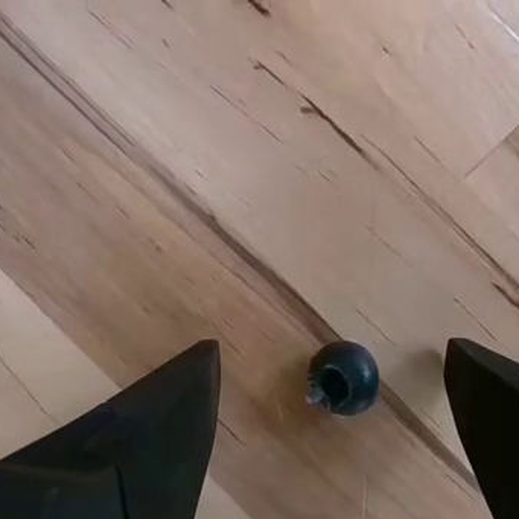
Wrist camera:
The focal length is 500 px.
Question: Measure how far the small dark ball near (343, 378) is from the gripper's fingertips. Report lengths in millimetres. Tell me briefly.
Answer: The separation between the fingertips and the small dark ball near (343, 378) measures 10 mm.

